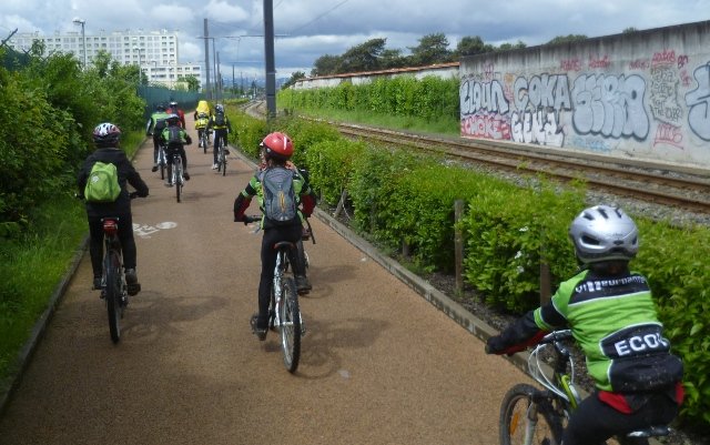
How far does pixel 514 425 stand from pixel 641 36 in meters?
19.2

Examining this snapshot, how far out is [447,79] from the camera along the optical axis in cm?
3778

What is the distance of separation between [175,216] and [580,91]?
15078 mm

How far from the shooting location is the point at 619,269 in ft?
10.4

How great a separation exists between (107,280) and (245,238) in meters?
4.69

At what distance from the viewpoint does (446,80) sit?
37.5 m

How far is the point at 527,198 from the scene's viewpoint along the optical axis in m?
6.63

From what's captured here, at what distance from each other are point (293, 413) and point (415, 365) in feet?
3.92

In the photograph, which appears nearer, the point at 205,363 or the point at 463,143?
the point at 205,363

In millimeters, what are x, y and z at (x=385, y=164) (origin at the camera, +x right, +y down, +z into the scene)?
(373, -705, 9773)

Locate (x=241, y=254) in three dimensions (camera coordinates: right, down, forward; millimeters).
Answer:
(-1435, 406, 10094)

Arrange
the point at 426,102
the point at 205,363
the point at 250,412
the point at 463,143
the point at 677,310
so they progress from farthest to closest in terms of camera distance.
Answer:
the point at 426,102, the point at 463,143, the point at 205,363, the point at 250,412, the point at 677,310

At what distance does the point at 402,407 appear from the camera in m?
5.14

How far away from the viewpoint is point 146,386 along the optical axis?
5.62m

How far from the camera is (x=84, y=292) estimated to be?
8305mm

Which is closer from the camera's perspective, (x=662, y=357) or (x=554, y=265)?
(x=662, y=357)

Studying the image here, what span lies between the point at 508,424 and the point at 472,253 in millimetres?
3191

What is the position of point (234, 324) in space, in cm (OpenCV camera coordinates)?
(-107, 91, 711)

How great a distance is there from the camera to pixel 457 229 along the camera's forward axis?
7.40 meters

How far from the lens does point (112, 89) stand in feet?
98.2

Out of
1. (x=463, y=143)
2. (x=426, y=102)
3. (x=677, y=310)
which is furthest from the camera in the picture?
(x=426, y=102)

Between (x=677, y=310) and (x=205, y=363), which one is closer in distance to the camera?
(x=677, y=310)

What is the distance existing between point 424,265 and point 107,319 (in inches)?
129
